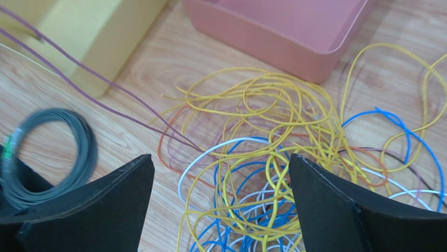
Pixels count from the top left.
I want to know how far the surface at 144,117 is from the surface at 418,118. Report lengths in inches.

11.0

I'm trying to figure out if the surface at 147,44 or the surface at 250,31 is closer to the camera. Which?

surface at 250,31

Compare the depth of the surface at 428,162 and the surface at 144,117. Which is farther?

surface at 144,117

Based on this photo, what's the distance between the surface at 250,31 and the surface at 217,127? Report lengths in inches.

4.0

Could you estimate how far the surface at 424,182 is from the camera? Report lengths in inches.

9.1

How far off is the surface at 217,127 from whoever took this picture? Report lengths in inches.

11.3

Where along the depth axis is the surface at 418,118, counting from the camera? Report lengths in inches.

9.9

